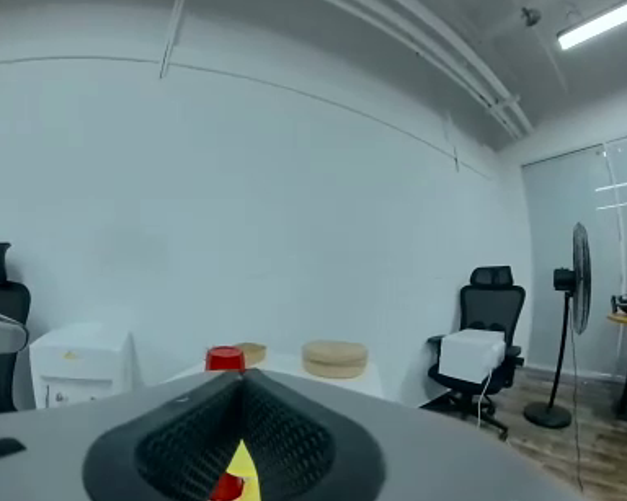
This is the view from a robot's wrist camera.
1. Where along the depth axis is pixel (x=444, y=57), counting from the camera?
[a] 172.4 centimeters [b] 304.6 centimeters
a
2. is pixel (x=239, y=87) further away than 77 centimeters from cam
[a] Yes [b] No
a
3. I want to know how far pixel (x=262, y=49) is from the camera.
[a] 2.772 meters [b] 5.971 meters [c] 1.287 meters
c
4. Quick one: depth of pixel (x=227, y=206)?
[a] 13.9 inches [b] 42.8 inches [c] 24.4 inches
b
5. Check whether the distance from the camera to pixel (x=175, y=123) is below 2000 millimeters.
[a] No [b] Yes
b
